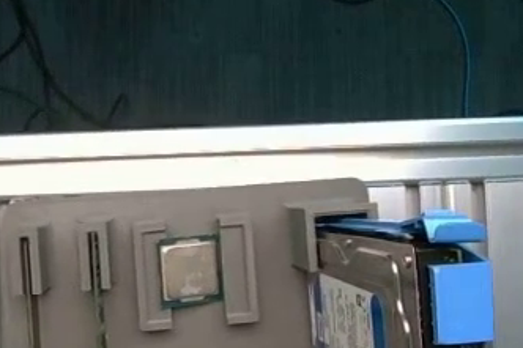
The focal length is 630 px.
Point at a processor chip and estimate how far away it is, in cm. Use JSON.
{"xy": [188, 268], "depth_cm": 33.9}
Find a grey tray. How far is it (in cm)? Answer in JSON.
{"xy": [262, 328], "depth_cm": 34.8}
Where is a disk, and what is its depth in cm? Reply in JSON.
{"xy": [367, 334], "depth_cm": 25.3}
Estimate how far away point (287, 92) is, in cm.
119.0
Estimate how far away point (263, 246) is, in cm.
35.0
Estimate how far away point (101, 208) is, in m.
0.35
